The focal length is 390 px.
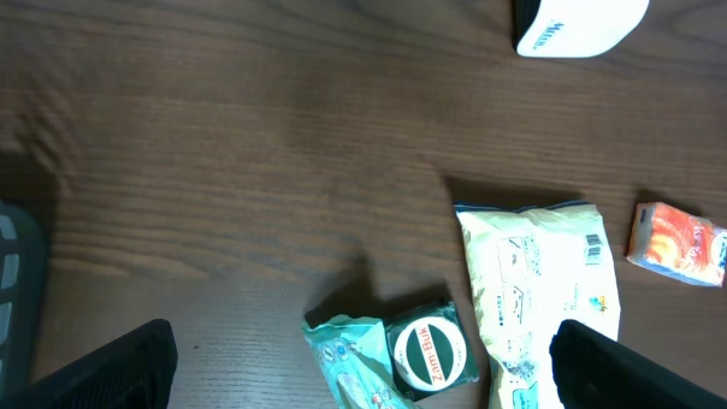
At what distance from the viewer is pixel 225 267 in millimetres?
307

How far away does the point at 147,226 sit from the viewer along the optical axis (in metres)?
0.303

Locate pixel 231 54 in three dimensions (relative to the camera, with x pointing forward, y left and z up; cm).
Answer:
(32.1, 10.9, 12.4)

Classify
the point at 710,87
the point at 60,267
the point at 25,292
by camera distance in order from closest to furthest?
the point at 25,292, the point at 60,267, the point at 710,87

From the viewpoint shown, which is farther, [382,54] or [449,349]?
[382,54]

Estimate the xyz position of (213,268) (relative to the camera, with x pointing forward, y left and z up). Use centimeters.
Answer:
(30.6, 11.8, -5.1)

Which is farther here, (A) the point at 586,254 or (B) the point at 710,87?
(B) the point at 710,87

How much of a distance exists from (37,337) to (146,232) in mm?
108

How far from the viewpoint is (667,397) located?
60mm

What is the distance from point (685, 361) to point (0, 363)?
52.5 centimetres

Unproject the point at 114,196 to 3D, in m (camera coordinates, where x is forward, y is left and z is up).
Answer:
(0.302, 0.194, 0.006)

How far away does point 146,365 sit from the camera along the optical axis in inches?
3.39

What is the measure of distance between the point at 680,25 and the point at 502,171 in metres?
0.232

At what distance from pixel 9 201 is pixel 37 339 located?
10.7 cm

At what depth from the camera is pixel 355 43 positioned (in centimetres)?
33.4

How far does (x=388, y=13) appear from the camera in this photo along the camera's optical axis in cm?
33.9

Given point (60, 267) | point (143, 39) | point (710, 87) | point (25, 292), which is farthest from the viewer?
point (710, 87)

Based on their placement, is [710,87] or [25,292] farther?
[710,87]

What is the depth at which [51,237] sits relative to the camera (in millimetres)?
294

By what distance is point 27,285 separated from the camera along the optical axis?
0.869 ft

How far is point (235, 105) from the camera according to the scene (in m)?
0.318

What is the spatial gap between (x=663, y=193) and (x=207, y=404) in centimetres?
43.0

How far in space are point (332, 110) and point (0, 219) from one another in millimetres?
237
